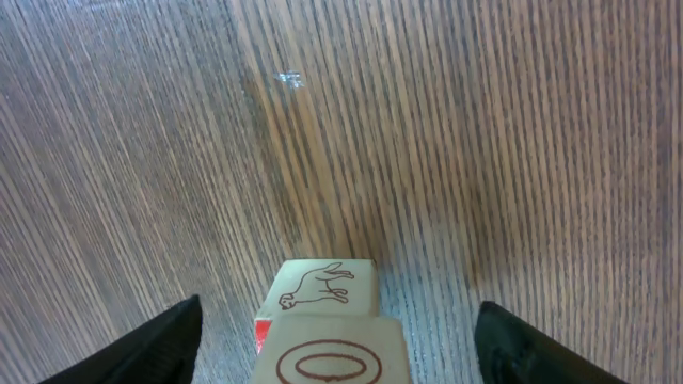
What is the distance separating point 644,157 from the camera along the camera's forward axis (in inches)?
3.57

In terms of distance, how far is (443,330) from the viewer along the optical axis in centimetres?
11.2

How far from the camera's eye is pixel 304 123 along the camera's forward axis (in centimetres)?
9.7

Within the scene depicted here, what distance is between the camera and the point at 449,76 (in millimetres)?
90

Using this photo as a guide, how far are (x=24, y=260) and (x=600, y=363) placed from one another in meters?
0.199

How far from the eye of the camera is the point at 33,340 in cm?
13.4

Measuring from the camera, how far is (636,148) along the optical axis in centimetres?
9.0

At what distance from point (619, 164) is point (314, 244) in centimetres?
8.8

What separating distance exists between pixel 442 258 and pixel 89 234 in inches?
4.59

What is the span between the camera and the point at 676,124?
0.088 meters

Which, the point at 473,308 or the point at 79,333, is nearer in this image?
the point at 473,308

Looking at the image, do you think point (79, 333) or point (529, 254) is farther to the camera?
point (79, 333)

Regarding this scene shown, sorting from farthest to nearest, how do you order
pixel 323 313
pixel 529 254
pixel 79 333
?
pixel 79 333, pixel 529 254, pixel 323 313

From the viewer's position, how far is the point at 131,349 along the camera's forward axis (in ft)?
0.215

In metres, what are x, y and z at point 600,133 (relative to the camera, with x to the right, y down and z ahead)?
(0.069, -0.015, 0.090)

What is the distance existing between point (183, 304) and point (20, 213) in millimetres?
78

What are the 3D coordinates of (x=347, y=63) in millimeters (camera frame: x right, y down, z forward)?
(2, -34, 92)
